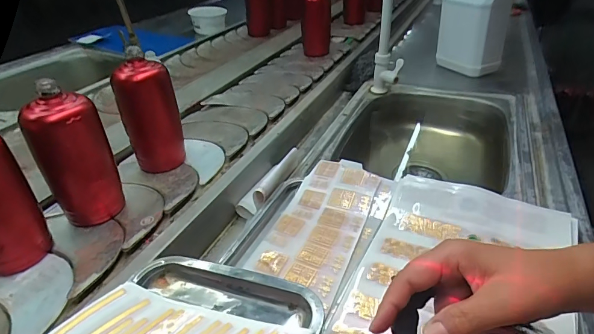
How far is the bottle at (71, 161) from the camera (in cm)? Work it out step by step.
Endpoints: (41, 78), (106, 221)
True size ≈ 20.0 cm
Apparent size = √((106 − 41)² + (221 − 78)²) = 157 px
Focal length ≈ 380 px
Distance from the camera = focal length × true size / apparent size = 380 × 20.0 / 157 = 48.4 cm
